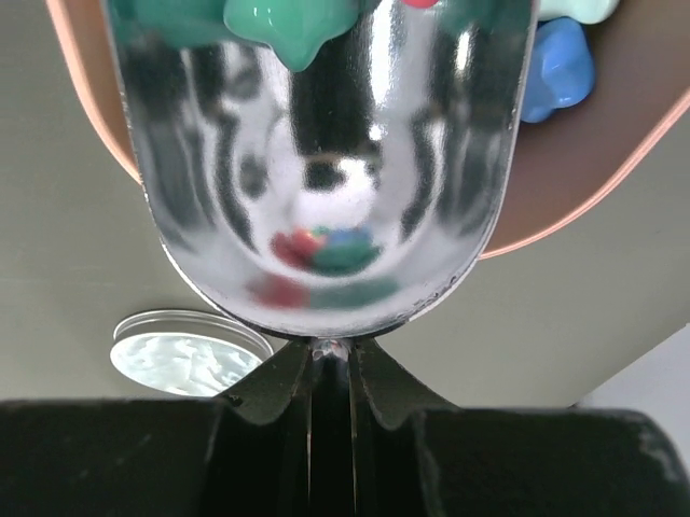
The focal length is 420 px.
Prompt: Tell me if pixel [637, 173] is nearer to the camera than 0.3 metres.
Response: yes

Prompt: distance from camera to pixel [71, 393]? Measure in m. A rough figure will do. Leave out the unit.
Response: 0.30

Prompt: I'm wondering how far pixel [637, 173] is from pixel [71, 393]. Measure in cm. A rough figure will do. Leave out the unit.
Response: 35

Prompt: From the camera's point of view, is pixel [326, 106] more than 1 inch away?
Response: yes

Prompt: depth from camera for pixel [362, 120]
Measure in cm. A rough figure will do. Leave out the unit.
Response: 7

